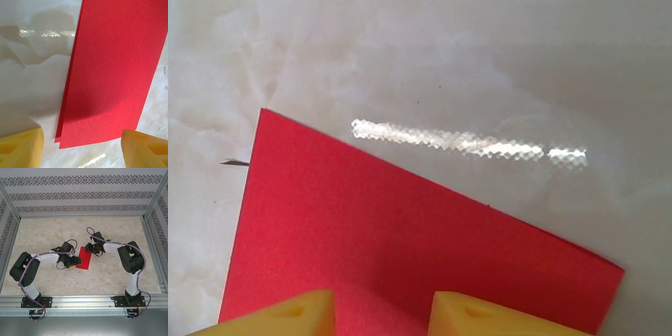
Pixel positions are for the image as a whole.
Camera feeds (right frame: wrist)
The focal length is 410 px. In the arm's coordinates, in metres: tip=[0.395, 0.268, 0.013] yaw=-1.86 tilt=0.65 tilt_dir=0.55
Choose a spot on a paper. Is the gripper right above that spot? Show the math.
Paper: at (364, 213)
Spot straight below the gripper: (399, 301)
Error right in the image ≈ -0.009 m
Error up in the image ≈ 0.020 m
Image right, in the arm's axes = (cos(yaw), sin(yaw)) = (cos(-1.86), sin(-1.86)) = (-0.285, -0.958)
Image up, in the arm's axes = (-sin(yaw), cos(yaw)) = (0.958, -0.285)
Move = error right × image right + error up × image up = -0.009 × (-0.285, -0.958) + 0.020 × (0.958, -0.285) = (0.022, 0.003) m
Goal = tip + move = (0.395, 0.268) + (0.022, 0.003) = (0.417, 0.271) m
Distance to move = √(0.022² + 0.003²) = 0.022 m
Lined up (within 0.02 m)? 0.022 ≥ 0.02, so no
